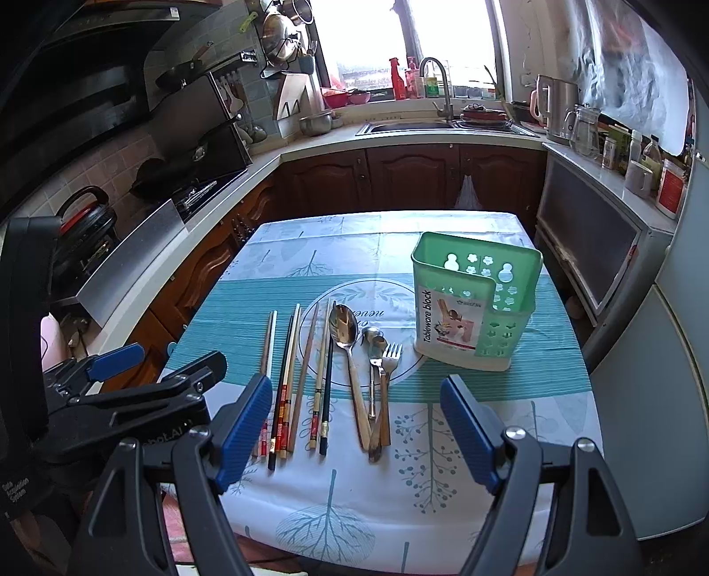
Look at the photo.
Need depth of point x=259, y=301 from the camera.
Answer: 18.5 inches
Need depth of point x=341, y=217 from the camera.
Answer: 25.3 inches
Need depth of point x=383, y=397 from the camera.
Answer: 11.7 inches
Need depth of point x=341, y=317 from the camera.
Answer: 14.7 inches
